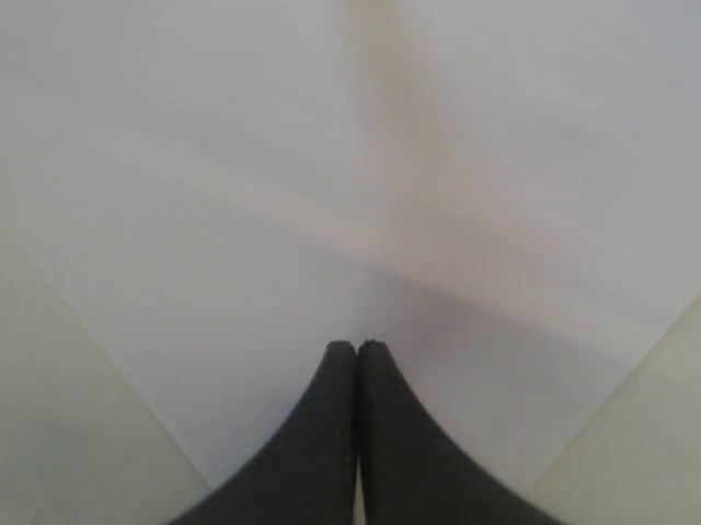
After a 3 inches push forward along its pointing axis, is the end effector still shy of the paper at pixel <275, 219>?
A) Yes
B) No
B) No

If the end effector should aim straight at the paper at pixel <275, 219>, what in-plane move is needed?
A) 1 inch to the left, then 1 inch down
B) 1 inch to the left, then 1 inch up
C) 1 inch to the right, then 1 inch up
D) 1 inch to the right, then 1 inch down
B) 1 inch to the left, then 1 inch up

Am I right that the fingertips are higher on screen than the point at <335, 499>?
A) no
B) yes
B) yes

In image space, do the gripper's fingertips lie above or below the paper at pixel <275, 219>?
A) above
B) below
B) below

